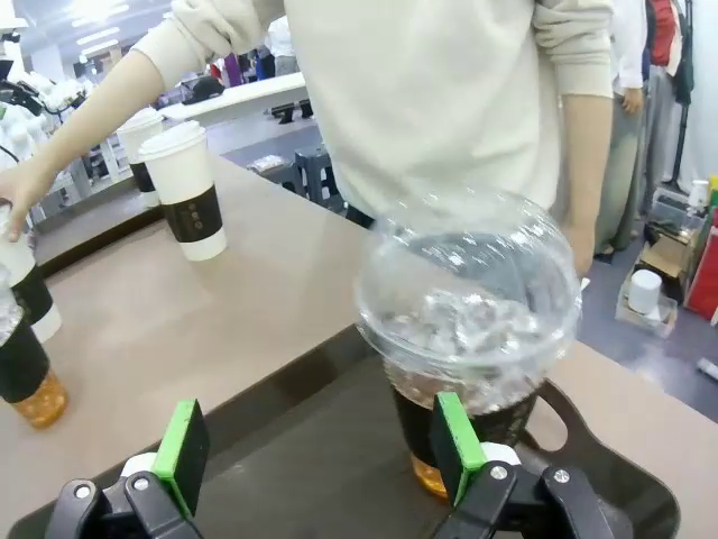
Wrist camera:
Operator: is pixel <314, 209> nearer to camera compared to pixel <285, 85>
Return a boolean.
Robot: true
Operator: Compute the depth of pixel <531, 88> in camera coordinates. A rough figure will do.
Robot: 0.42m
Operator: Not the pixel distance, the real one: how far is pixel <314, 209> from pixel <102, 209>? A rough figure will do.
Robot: 0.50m
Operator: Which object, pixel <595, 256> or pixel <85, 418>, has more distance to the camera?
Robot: pixel <595, 256>
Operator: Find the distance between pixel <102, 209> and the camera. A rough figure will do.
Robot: 0.74m
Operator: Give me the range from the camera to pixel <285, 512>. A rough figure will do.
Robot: 0.23m
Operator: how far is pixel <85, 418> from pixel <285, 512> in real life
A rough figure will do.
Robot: 0.22m
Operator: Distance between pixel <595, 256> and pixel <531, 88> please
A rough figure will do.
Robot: 1.79m
